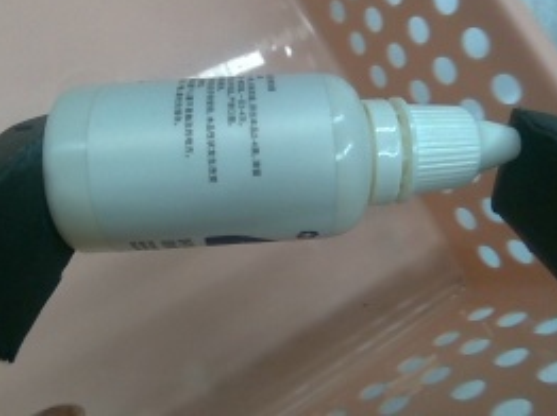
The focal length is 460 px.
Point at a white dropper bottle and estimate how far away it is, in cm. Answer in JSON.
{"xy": [245, 162], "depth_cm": 6.8}
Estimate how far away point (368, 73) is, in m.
0.175
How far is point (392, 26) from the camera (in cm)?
15.2
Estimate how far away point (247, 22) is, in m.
0.192
